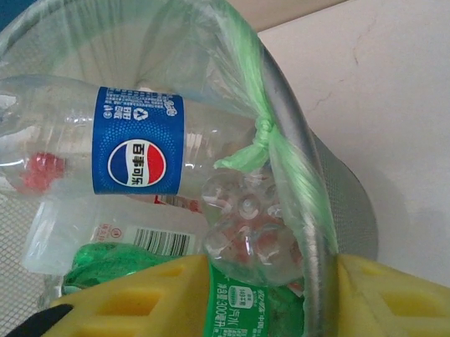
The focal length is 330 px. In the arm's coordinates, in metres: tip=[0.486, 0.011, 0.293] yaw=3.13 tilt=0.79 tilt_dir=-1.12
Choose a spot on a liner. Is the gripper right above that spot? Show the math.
Liner: at (210, 46)
Going straight down, the gripper lands at: (378, 240)
Error right in the picture ≈ -0.028 m
Error up in the picture ≈ 0.081 m
Picture right, in the arm's axes = (cos(yaw), sin(yaw)) = (cos(3.13), sin(3.13)) = (-1.000, 0.012)
Picture up, in the arm's axes = (-sin(yaw), cos(yaw)) = (-0.012, -1.000)
Move = error right * picture right + error up * picture up = -0.028 * (-1.000, 0.012) + 0.081 * (-0.012, -1.000) = (0.027, -0.081) m
Target = tip + move = (0.486, 0.011) + (0.027, -0.081) = (0.513, -0.070) m
Distance to move = sqrt(0.027^2 + (-0.081)^2) = 0.085 m
Lined up (within 0.02 m)? 0.085 >= 0.02, so no
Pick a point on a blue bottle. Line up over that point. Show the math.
Blue bottle: at (138, 149)
Going straight down, the gripper lands at: (378, 240)
Error right in the picture ≈ -0.078 m
Error up in the picture ≈ 0.047 m
Picture right, in the arm's axes = (cos(yaw), sin(yaw)) = (cos(3.13), sin(3.13)) = (-1.000, 0.012)
Picture up, in the arm's axes = (-sin(yaw), cos(yaw)) = (-0.012, -1.000)
Move = error right * picture right + error up * picture up = -0.078 * (-1.000, 0.012) + 0.047 * (-0.012, -1.000) = (0.077, -0.048) m
Target = tip + move = (0.486, 0.011) + (0.077, -0.048) = (0.563, -0.037) m
Distance to move = sqrt(0.077^2 + (-0.048)^2) = 0.091 m
Already lined up (within 0.02 m)? 0.091 >= 0.02, so no
